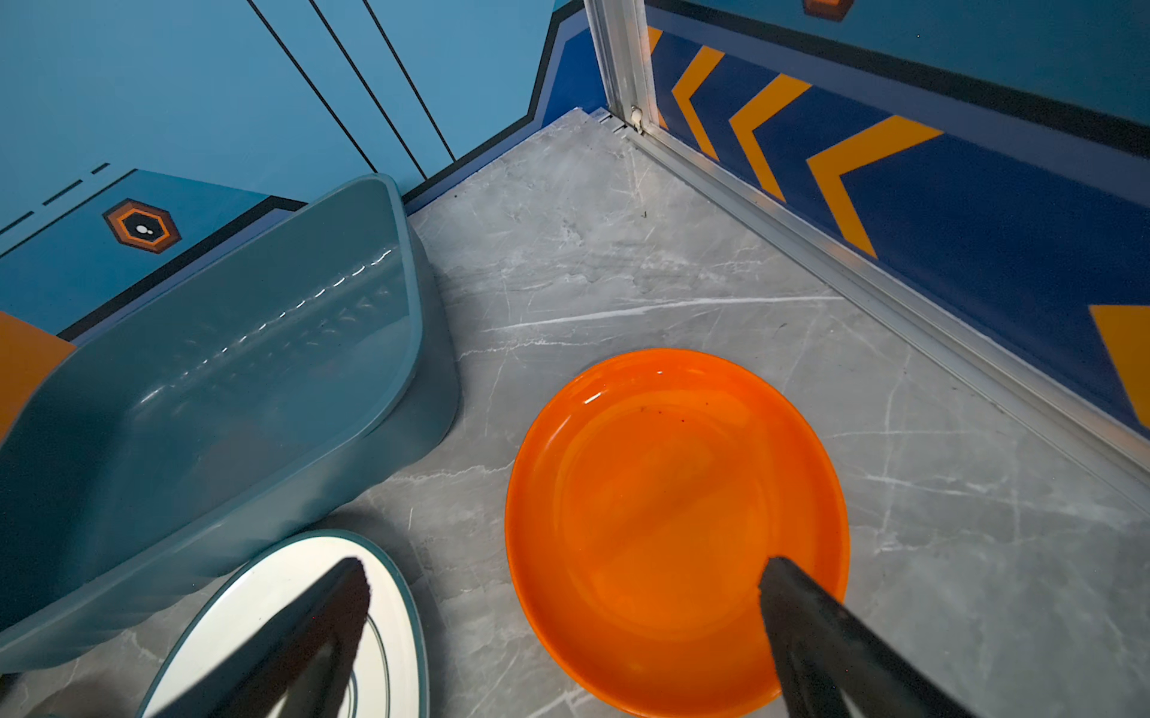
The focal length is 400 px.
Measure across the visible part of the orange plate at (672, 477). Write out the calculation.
Actual size ≈ 14.7 cm
Edge pixels: (575, 680), (770, 386)
Size in the image = √((770 - 575)² + (680 - 386)²) = 353 px
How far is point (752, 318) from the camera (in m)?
0.238
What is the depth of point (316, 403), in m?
0.315
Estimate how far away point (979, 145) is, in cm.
19.4
